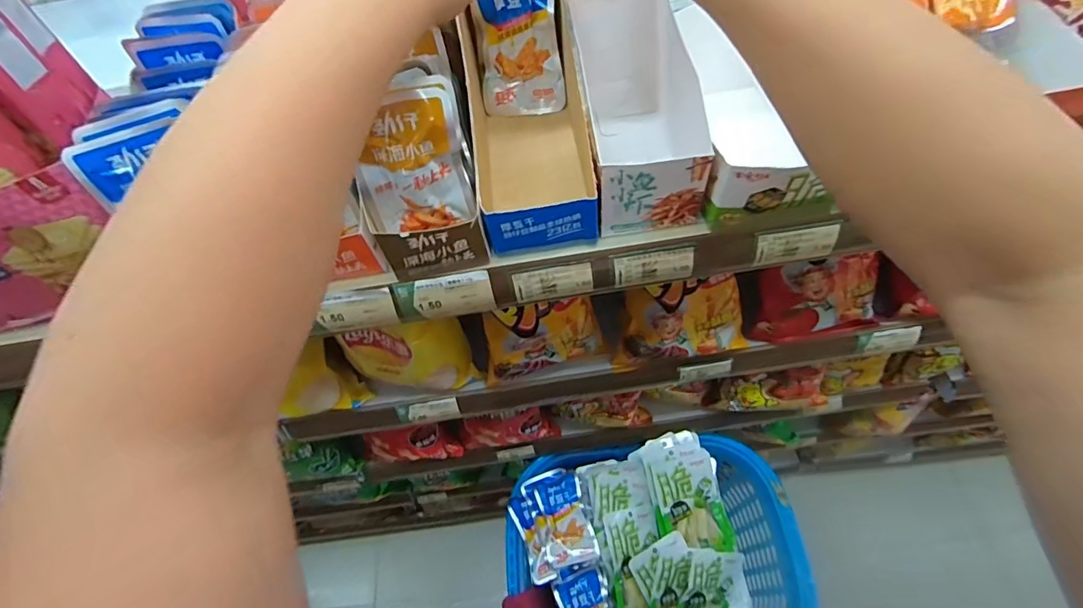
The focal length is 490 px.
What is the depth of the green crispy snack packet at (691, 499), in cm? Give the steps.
Opposite edges: (699, 448), (729, 552)
Actual size ≈ 15.8 cm
Size in the image = √((729 − 699)² + (552 − 448)²) = 108 px
Depth = focal length × actual size / size in the image = 490 × 15.8 / 108 = 71.7 cm
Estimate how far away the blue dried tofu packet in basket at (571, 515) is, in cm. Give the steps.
Opposite edges: (562, 473), (583, 565)
Actual size ≈ 13.8 cm
Size in the image = √((583 − 562)² + (565 − 473)²) = 94 px
Depth = focal length × actual size / size in the image = 490 × 13.8 / 94 = 71.9 cm
